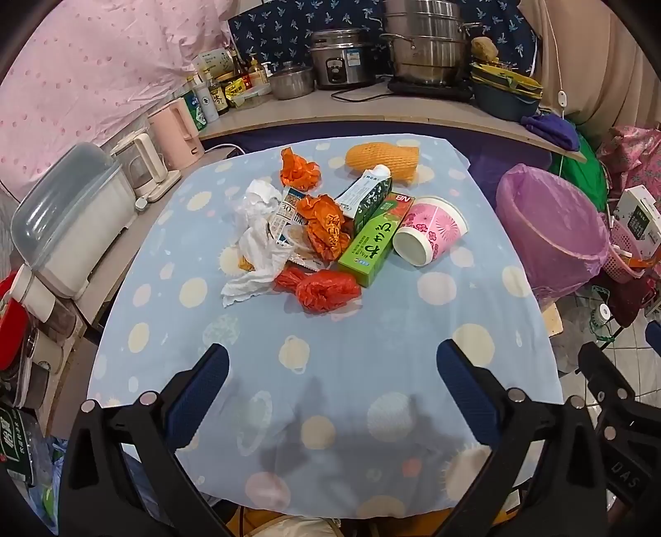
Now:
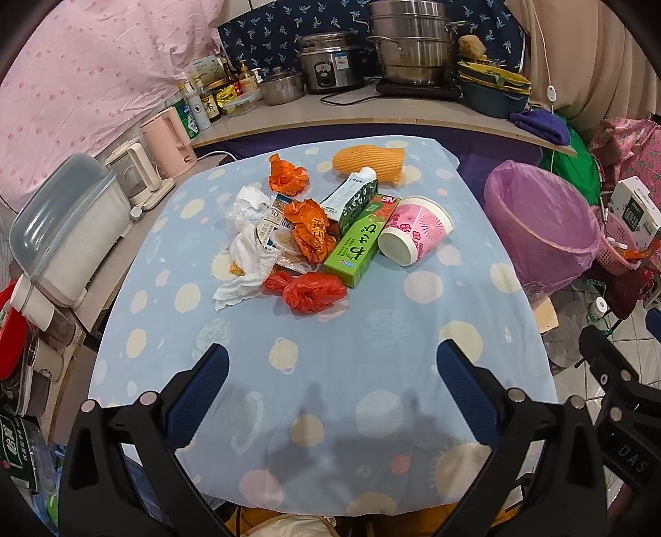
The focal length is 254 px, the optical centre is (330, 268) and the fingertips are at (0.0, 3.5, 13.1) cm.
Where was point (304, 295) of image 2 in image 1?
[318, 293]
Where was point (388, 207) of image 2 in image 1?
[402, 206]
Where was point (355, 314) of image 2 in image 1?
[368, 314]
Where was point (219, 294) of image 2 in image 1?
[228, 289]
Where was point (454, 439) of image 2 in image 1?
[465, 443]
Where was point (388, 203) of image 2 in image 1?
[402, 202]
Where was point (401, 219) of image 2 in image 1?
[417, 218]
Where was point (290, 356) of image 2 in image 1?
[301, 355]
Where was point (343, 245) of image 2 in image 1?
[357, 243]
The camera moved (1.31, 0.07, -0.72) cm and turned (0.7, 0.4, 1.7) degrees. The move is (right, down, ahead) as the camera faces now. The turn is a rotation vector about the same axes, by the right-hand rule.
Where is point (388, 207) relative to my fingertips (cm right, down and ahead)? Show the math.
Same point in image 1: (402, 206)
Lens distortion: too large to triangulate
Estimated depth ≈ 33.6 cm
Right of the camera ≈ 7.9 cm
Down from the camera ≈ -8.3 cm
From the fingertips = (right, down, depth) - fingertips = (7.9, -8.3, 33.6) - (0.0, 3.5, 13.1) = (7.9, -11.8, 20.5) cm
Is that point where the fingertips would close? no
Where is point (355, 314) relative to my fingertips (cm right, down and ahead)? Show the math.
Same point in image 1: (368, 314)
Lens distortion: small
Without the rotation = (368, 314) rotated by (-0.7, -0.4, -1.7) degrees = (368, 316)
Parallax in x = 368 - 355 = 13 px
Pixels from centre = 368 - 330 = 38 px
Depth = (focal length × move right - pixels from centre × move ahead) / parallax = (254 × 1.31 - 38 × (-0.72)) / 13 = (332.74 - (-27.36)) / 13 = 360.1 / 13 = 27.7 cm
Right of the camera ≈ 2.7 cm
Down from the camera ≈ 5.2 cm
From the fingertips = (right, down, depth) - fingertips = (2.7, 5.2, 27.7) - (0.0, 3.5, 13.1) = (2.7, 1.7, 14.6) cm
Is that point where the fingertips would close? no
